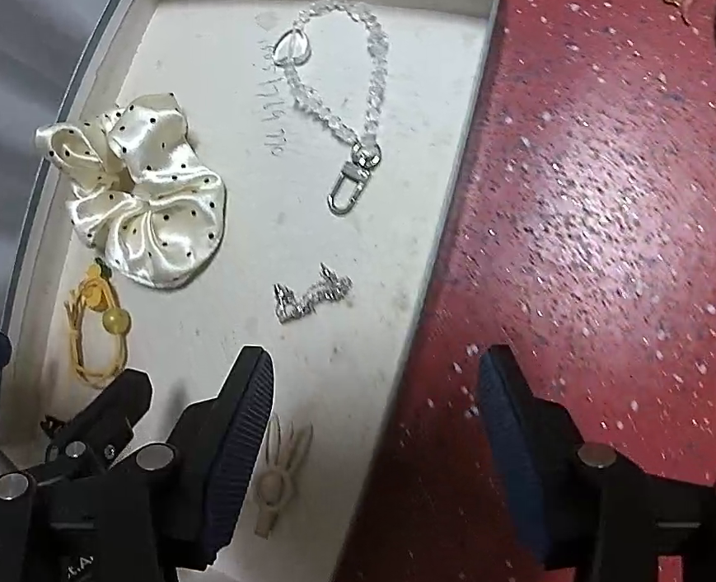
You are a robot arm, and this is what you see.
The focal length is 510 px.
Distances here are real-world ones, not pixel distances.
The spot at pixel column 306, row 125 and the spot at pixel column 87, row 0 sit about 341mm from each other.
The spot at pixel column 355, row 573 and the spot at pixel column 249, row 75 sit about 232mm from each other.
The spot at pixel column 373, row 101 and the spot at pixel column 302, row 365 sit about 113mm from each other.
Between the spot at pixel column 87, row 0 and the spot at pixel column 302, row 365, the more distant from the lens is the spot at pixel column 87, row 0.
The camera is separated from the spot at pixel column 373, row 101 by 203mm.
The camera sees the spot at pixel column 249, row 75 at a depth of 223mm.
